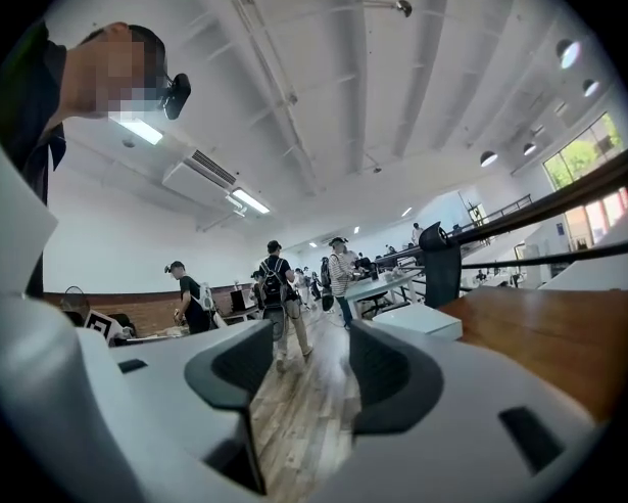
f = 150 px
### Is the surface at <316, 111> more than 1 metre from where the picture was taken?
yes

### How far is the surface at <370, 142> from where the picture was taken, in metres? Answer in a sentence.
The camera is separated from the surface at <370, 142> by 3.04 metres.

### i need the depth for the surface at <288, 276>
(in metres) Answer in a sentence.
Looking through the camera, the surface at <288, 276> is about 1.95 metres away.

### does the surface at <267, 231> exceed 3 metres in distance from the camera
yes

### Between the surface at <267, 231> and the surface at <274, 224>, how far is it, in metres? Answer in a sentence.
The real-world distance between the surface at <274, 224> and the surface at <267, 231> is approximately 0.32 metres.

### what is distance of the surface at <274, 224> to the camera
(in metres) Answer in a sentence.
From the viewpoint of this photo, the surface at <274, 224> is 4.54 metres away.

